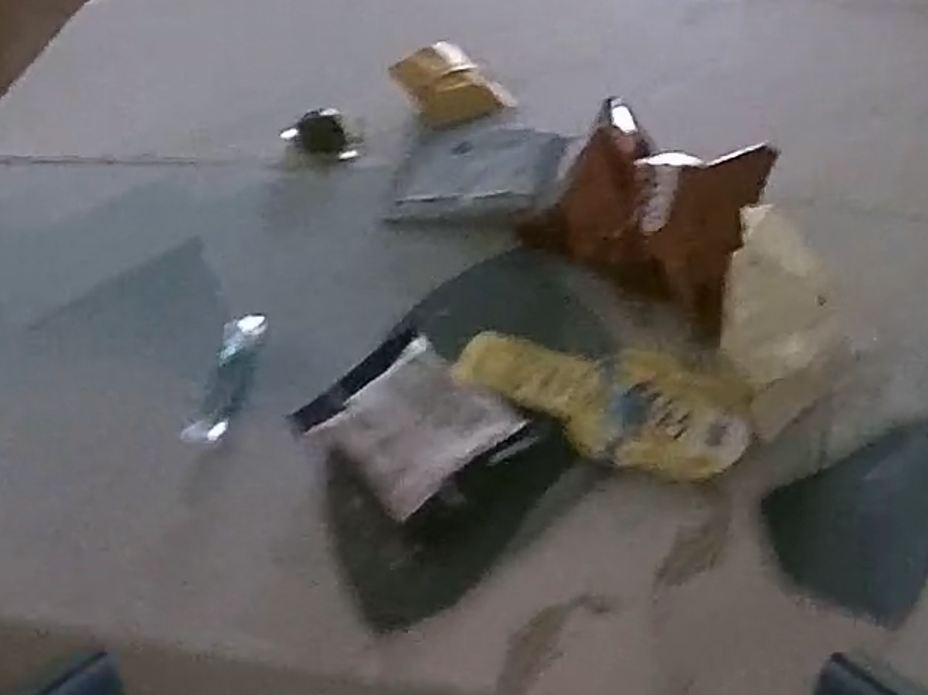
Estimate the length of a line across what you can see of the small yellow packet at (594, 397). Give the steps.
True size ≈ 12.2 cm
Opposite edges: (455, 362), (750, 438)
Size in pixels = √((750 - 455)² + (438 - 362)²) = 305 px
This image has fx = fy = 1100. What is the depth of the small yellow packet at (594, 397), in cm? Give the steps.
Distance from the camera = focal length · true size / size in pixels = 1100 · 12.2 / 305 = 44.0 cm
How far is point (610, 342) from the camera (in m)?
0.456
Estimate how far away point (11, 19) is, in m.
2.066
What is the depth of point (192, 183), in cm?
54.7
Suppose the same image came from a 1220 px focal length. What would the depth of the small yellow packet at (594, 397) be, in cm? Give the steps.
Distance from the camera = focal length · true size / size in pixels = 1220 · 12.2 / 305 = 48.8 cm
